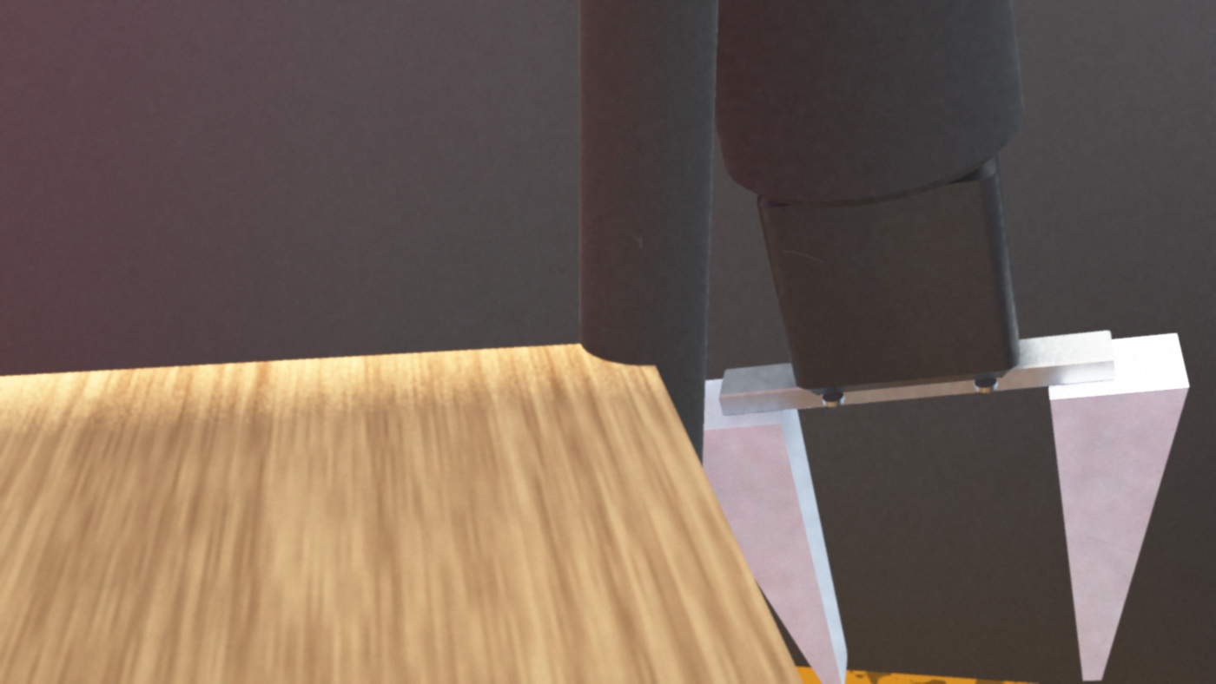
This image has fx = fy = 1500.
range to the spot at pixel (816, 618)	381 millimeters
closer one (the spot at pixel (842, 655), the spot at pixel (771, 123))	The spot at pixel (771, 123)
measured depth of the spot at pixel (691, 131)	230 millimeters
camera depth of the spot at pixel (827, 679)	393 millimeters
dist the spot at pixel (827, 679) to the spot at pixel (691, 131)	207 millimeters
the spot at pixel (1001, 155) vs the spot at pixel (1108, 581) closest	The spot at pixel (1108, 581)
